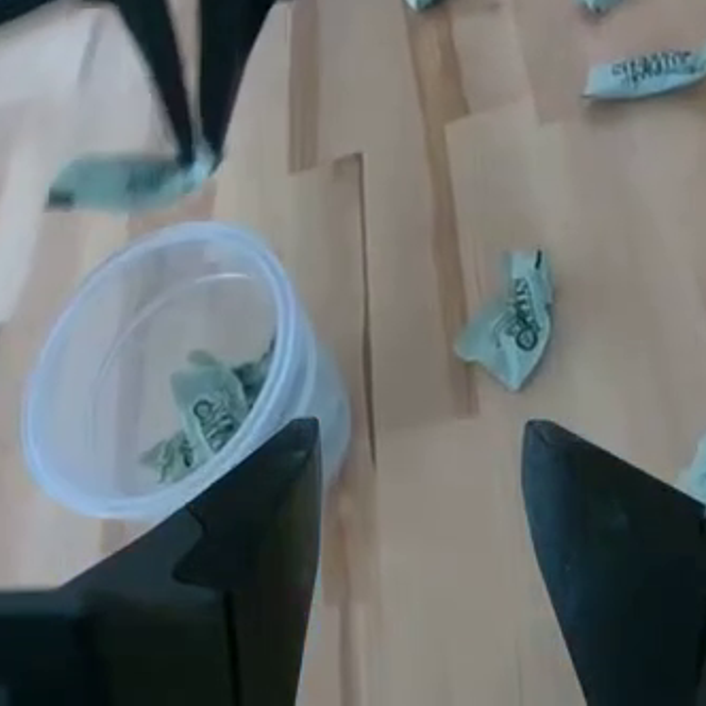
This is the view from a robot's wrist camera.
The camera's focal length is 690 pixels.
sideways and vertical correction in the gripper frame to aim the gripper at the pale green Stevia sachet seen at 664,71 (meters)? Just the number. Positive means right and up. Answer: [+0.119, +0.059]
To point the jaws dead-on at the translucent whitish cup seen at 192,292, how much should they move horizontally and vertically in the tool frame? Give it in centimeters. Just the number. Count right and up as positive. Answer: [-7.5, -2.1]
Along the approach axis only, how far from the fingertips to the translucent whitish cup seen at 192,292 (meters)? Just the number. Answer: 0.154
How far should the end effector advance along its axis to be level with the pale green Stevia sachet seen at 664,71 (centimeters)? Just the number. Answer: 21.7
